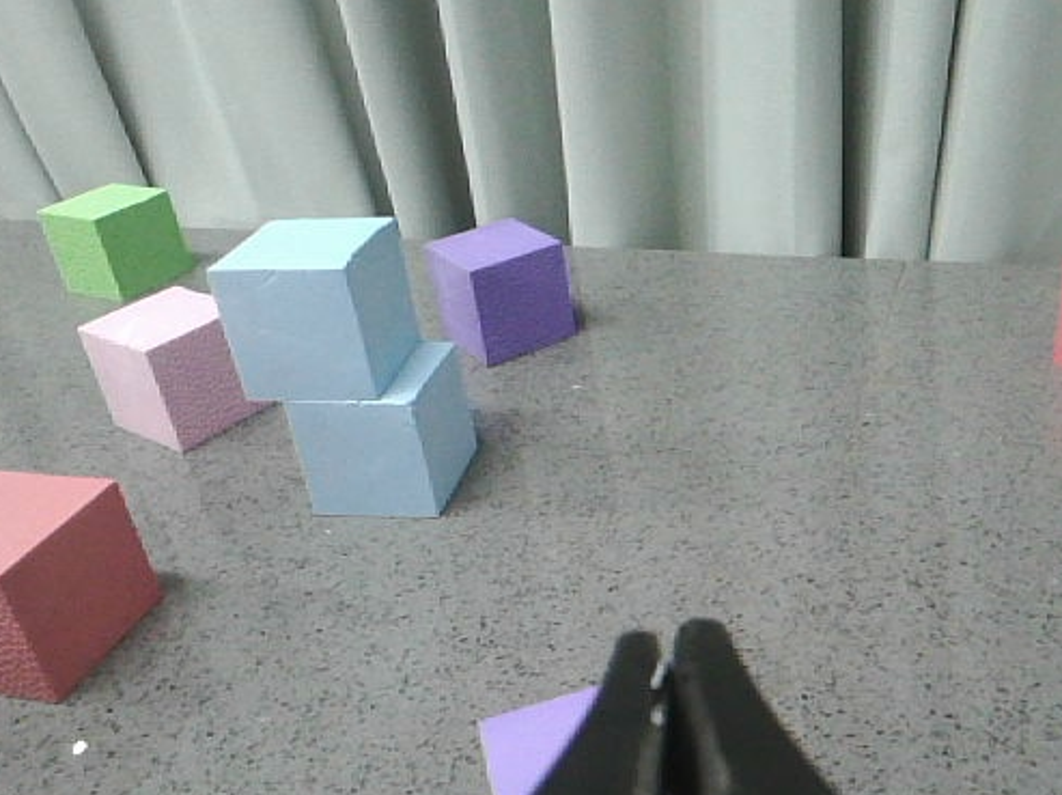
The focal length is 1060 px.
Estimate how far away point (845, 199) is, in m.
0.720
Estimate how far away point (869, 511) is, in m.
0.462
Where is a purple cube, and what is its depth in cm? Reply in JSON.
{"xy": [498, 274], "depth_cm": 59.0}
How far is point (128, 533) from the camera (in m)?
0.427
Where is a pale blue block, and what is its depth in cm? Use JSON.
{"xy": [313, 291], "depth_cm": 43.2}
